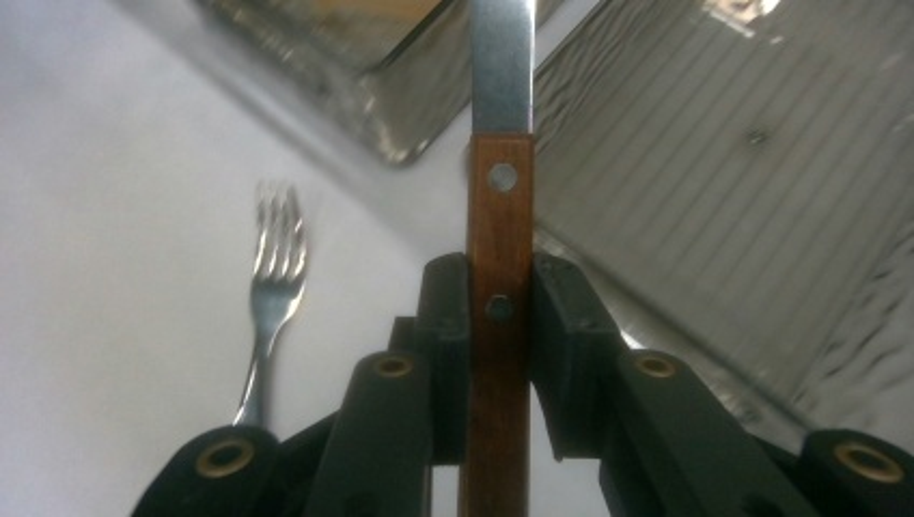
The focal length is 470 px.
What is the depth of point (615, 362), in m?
0.068
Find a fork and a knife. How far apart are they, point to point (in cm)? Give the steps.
Fork: at (281, 261), depth ≈ 21.6 cm
Knife: at (492, 459), depth ≈ 8.7 cm
Difference across the image ≈ 9.5 cm
Depth difference = 21.6 - 8.7 = 12.9 cm
Straight-line distance = √(difference across the image² + depth difference²) = √(9.5² + 12.9²) = 16.0 cm
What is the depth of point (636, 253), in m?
0.211
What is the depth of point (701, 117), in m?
0.228
